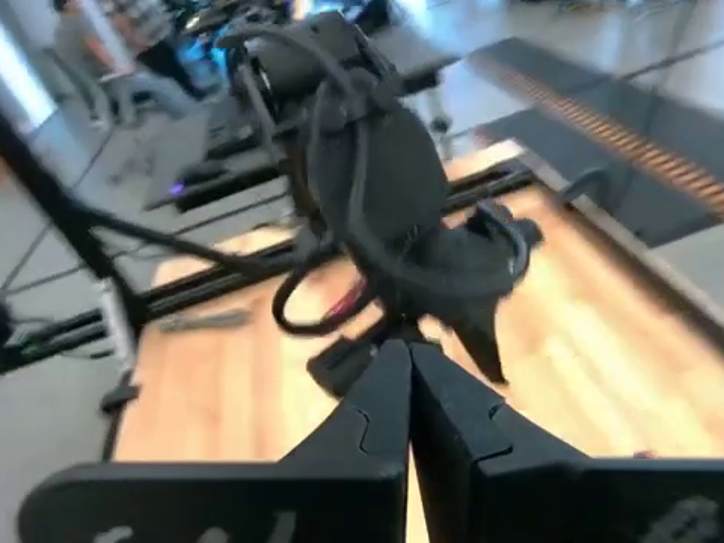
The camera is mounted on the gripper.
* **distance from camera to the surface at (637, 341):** 22in
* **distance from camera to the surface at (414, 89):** 43in
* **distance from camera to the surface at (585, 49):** 145in
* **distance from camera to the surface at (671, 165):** 90in
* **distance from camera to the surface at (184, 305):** 33in
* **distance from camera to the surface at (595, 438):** 19in
